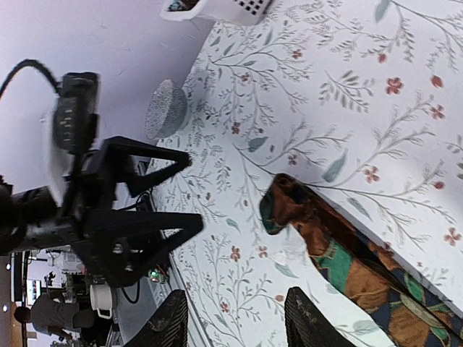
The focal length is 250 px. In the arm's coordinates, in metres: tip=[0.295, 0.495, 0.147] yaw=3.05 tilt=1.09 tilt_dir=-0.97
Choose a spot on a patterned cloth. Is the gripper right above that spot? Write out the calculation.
Patterned cloth: pixel (360, 269)
Where the gripper would land: (349, 268)
Offset right in the image ≈ 0.008 m
Offset up in the image ≈ -0.001 m
Image right, in the arm's axes = (cos(yaw), sin(yaw)) = (cos(3.05), sin(3.05)) = (-0.996, 0.091)
Image up, in the arm's axes = (-sin(yaw), cos(yaw)) = (-0.091, -0.996)
Move = offset right × image right + offset up × image up = 0.008 × (-0.996, 0.091) + (-0.001) × (-0.091, -0.996) = (-0.008, 0.002) m
Target = tip + move = (0.295, 0.495) + (-0.008, 0.002) = (0.287, 0.497) m
Length of the move = √((-0.008)² + 0.002²) = 0.008 m
Lined up (within 0.02 m)? 0.008 < 0.02, so yes
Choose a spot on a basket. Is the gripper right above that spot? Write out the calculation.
Basket: pixel (244, 12)
Where the gripper would land: (349, 268)
Offset right in the image ≈ -0.070 m
Offset up in the image ≈ 0.324 m
Image right, in the arm's axes = (cos(yaw), sin(yaw)) = (cos(3.05), sin(3.05)) = (-0.996, 0.091)
Image up, in the arm's axes = (-sin(yaw), cos(yaw)) = (-0.091, -0.996)
Move = offset right × image right + offset up × image up = -0.070 × (-0.996, 0.091) + 0.324 × (-0.091, -0.996) = (0.040, -0.329) m
Target = tip + move = (0.295, 0.495) + (0.040, -0.329) = (0.335, 0.166) m
Length of the move = √(0.040² + (-0.329)²) = 0.331 m
Lined up (within 0.02 m)? 0.331 ≥ 0.02, so no
